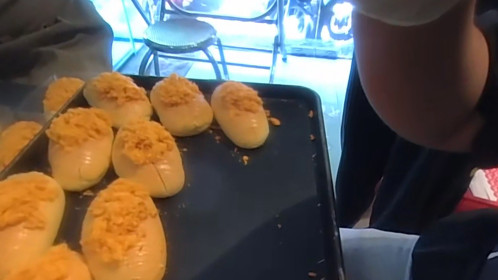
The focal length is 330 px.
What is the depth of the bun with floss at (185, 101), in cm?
53.3
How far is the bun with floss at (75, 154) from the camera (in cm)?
43.7
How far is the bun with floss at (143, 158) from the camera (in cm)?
42.4
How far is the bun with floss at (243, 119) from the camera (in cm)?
51.7
